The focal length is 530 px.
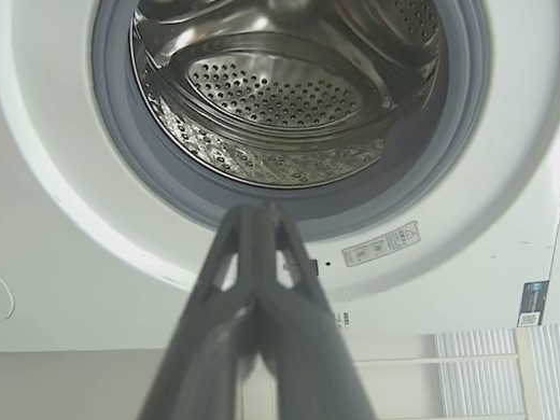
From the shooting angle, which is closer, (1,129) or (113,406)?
(1,129)

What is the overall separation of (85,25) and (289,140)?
0.699 ft

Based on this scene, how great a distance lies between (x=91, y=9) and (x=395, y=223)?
0.345 metres

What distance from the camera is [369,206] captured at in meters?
0.528

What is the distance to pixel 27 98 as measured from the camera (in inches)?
18.91

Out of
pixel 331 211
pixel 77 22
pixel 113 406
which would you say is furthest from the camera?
pixel 113 406

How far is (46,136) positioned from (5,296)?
0.727 feet

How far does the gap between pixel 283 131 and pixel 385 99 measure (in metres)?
0.105

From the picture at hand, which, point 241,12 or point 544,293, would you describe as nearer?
point 241,12

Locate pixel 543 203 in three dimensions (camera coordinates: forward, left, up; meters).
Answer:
(0.489, -0.244, 0.007)

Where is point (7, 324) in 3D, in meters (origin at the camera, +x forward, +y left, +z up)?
(0.638, 0.329, -0.138)

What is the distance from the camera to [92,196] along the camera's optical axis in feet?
1.758

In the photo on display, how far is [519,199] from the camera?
489 mm

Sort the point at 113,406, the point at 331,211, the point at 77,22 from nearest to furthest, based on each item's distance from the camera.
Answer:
the point at 77,22
the point at 331,211
the point at 113,406

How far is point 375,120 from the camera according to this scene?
490mm

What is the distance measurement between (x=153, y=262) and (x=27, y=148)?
0.174 meters

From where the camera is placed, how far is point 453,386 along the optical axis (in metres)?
1.403

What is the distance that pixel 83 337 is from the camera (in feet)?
2.091

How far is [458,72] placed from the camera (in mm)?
440

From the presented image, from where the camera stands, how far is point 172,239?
0.563 meters

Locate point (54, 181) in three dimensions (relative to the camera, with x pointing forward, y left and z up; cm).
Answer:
(51.9, 22.3, 2.9)

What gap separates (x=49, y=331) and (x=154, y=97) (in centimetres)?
32.9

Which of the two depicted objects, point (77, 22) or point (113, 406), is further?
point (113, 406)
